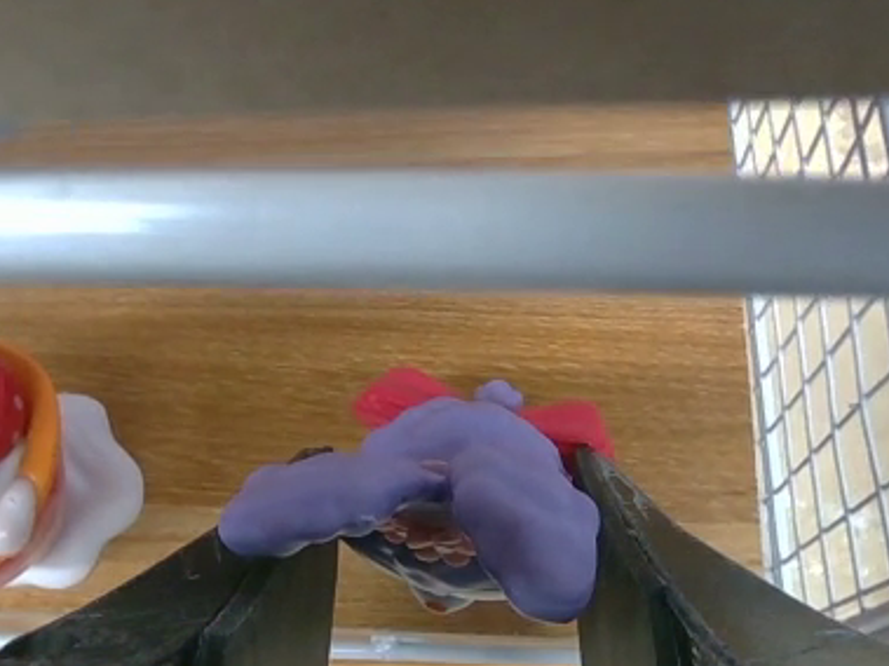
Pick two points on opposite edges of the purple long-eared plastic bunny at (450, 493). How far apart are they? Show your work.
Physical span ≈ 4.3 cm
Endpoints: (257, 473), (593, 509)
Span in the image = √((593 − 257)² + (509 − 473)²) = 338 px
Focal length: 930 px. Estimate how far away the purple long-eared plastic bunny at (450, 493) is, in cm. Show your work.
Depth = focal length × physical span / span in the image = 930 × 4.3 / 338 = 11.8 cm
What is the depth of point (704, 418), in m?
0.181
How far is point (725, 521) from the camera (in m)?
0.172
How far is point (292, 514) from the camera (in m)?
0.109
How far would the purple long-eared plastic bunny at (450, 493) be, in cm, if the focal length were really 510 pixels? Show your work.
Depth = focal length × physical span / span in the image = 510 × 4.3 / 338 = 6.5 cm
